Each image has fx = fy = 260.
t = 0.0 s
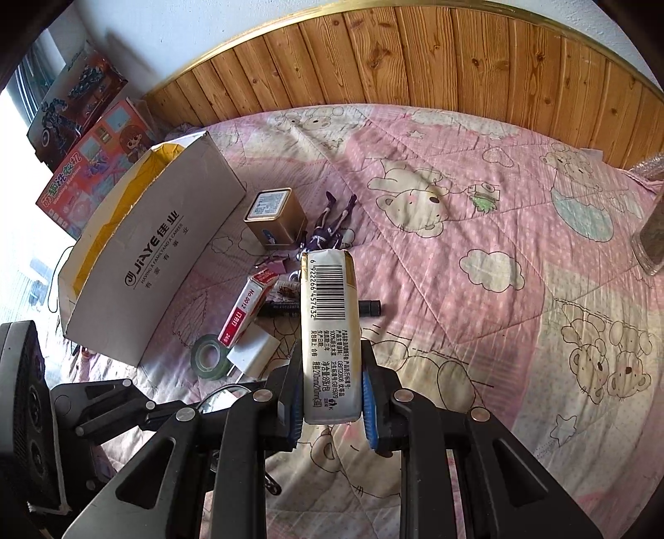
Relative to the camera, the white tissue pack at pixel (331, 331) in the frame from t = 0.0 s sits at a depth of 9.9 cm.
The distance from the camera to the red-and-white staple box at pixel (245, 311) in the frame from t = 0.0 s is 19.4 cm.
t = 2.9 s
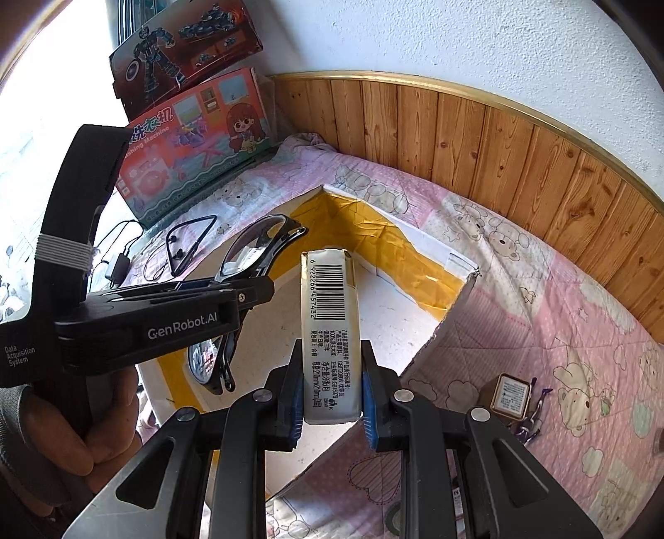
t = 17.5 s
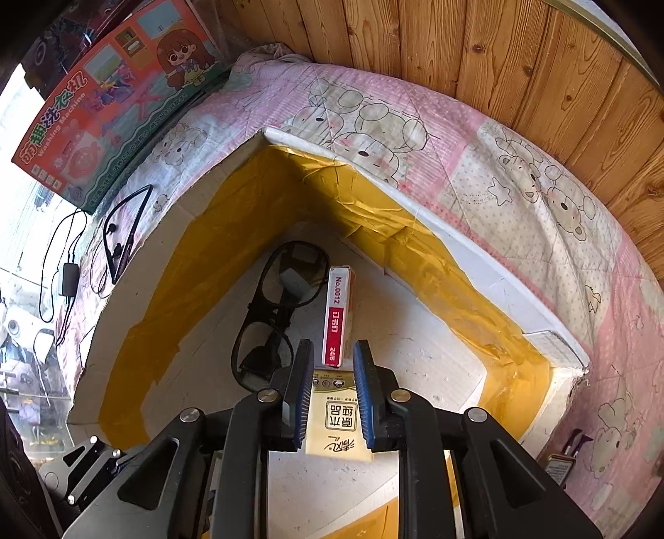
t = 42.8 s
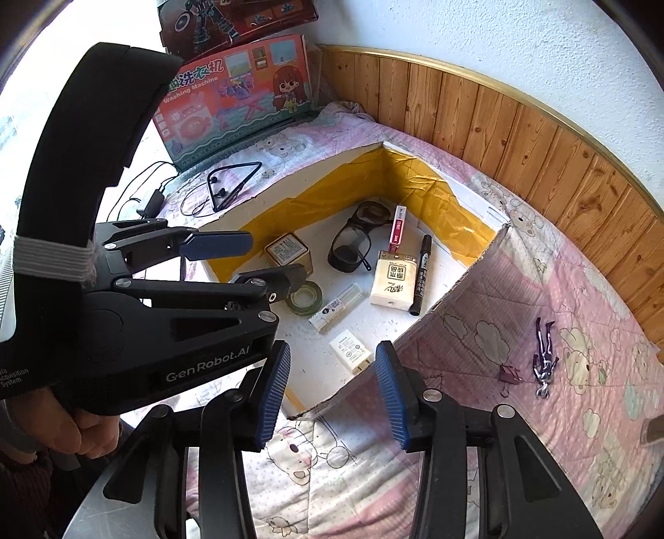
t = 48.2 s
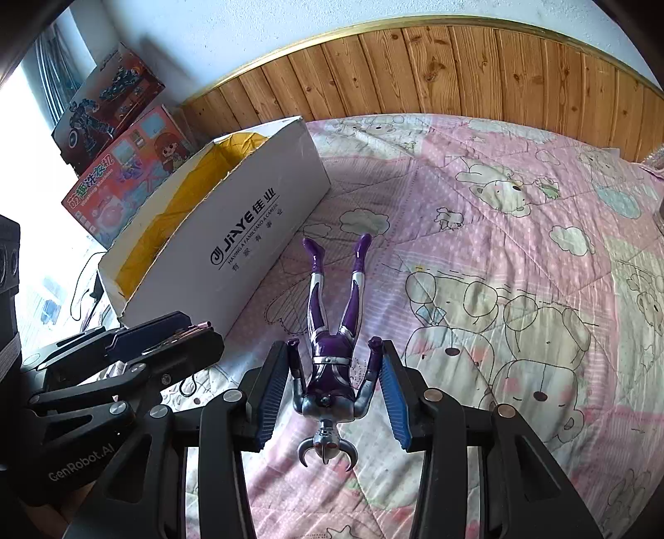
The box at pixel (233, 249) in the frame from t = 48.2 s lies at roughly 24.1 cm from the camera.
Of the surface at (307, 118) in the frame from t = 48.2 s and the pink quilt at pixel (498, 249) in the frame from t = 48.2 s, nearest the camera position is the pink quilt at pixel (498, 249) in the frame from t = 48.2 s.
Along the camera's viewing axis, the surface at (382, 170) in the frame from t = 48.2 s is 34.9 cm out.
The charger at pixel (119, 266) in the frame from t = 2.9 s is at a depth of 42.8 cm.
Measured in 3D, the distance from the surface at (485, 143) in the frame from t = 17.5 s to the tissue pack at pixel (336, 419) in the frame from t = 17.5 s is 33.0 cm.
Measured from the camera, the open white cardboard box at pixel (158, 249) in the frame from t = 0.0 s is 25.1 cm away.
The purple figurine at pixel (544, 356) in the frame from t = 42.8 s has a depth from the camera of 25.4 cm.
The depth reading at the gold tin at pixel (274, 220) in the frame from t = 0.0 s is 23.9 cm.
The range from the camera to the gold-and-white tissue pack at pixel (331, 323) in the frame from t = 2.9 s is 10.1 cm.
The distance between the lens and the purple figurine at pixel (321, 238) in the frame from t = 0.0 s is 25.3 cm.
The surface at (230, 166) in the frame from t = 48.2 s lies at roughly 42.3 cm from the camera.
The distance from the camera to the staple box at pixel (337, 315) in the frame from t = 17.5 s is 17.0 cm.
